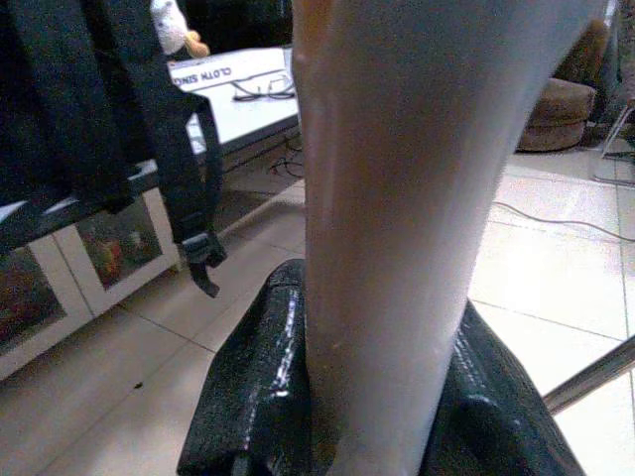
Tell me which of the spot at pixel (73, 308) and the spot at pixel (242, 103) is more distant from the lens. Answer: The spot at pixel (73, 308).
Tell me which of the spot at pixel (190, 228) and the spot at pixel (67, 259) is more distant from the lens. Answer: The spot at pixel (67, 259).
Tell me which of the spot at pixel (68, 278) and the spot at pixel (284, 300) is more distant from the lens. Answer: The spot at pixel (68, 278).
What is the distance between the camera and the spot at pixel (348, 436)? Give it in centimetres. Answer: 6.2 cm.
